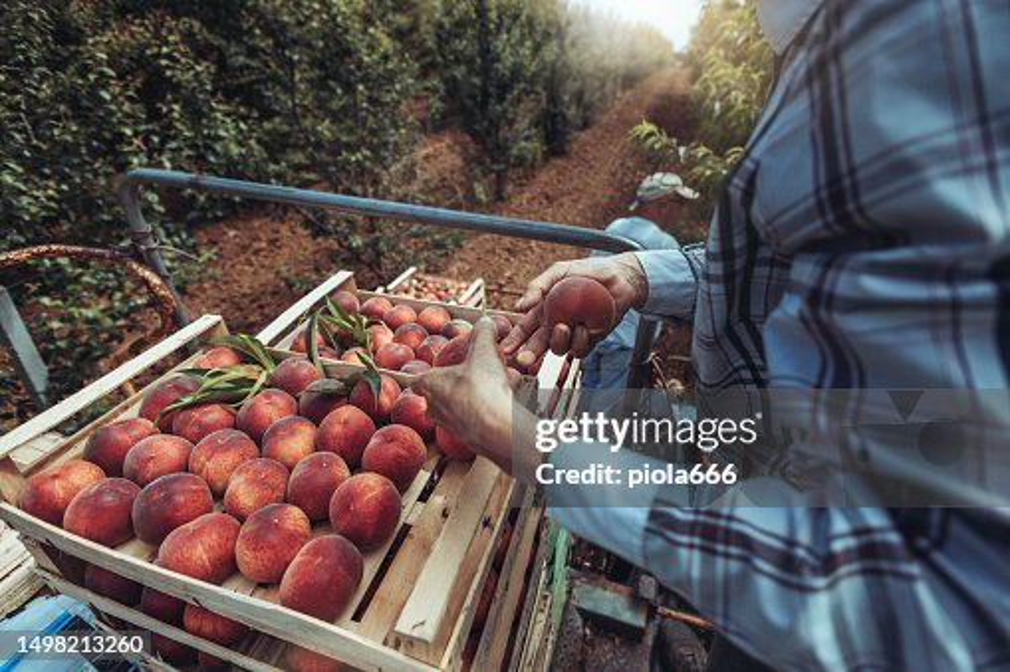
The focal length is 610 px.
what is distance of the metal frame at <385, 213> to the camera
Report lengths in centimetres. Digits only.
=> 118.1
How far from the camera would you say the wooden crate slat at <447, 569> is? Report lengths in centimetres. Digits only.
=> 72.0
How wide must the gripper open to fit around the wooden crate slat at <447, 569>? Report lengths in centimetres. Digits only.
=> 5.7
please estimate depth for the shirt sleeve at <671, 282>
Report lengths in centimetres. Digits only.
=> 98.3
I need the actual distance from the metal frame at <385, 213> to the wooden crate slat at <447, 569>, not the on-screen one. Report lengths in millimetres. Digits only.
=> 709
